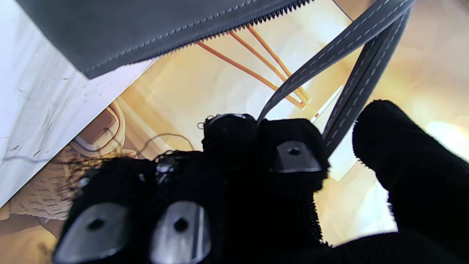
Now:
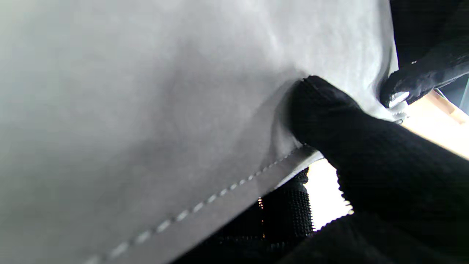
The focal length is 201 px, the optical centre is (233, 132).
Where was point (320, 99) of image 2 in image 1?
moved
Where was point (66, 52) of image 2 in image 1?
out of view
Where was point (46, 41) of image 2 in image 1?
out of view
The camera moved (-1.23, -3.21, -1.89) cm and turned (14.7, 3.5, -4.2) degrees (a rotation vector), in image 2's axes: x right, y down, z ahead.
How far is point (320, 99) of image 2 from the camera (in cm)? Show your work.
Match in image 1: it moved, so can't triangulate
Depth by eye ≈ 7.6 cm
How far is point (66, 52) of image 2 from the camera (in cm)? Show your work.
Match in image 1: out of view, so can't triangulate
Depth by eye ≈ 4.2 cm
